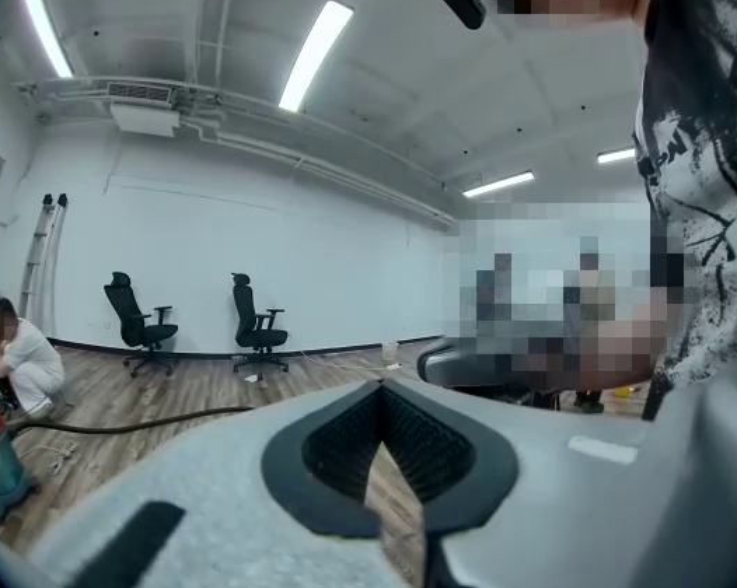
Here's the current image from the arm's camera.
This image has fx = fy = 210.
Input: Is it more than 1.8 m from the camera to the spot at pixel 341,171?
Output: Yes.
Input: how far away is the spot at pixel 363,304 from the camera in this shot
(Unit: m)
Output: 3.62
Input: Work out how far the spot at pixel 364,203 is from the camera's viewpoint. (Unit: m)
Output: 3.54
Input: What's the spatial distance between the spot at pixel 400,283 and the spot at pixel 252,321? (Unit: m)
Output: 2.63
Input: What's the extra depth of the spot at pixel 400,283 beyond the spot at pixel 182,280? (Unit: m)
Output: 1.86
